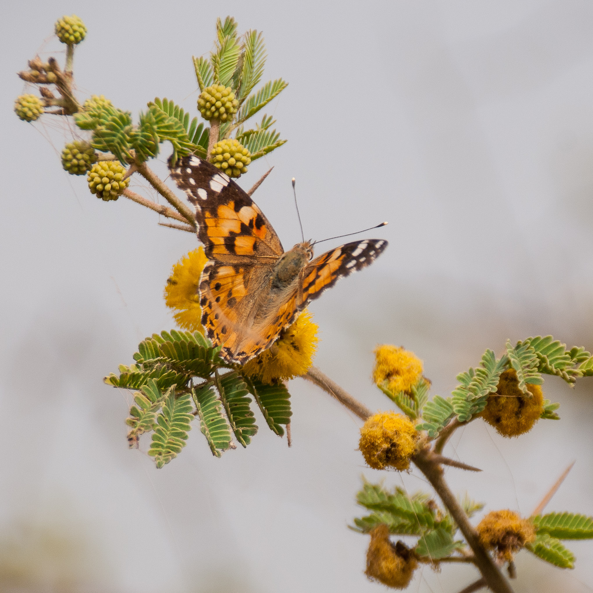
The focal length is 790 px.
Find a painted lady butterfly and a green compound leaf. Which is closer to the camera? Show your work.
Painted lady butterfly: pixel (254, 264), depth ≈ 15.5 cm
Green compound leaf: pixel (180, 353), depth ≈ 12.8 cm
Compare the depths: 12.8 < 15.5
Answer: green compound leaf
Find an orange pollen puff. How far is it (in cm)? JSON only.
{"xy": [186, 290], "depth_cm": 14.2}
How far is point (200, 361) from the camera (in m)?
0.13
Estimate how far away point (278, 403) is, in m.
0.13
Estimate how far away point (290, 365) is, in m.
0.13
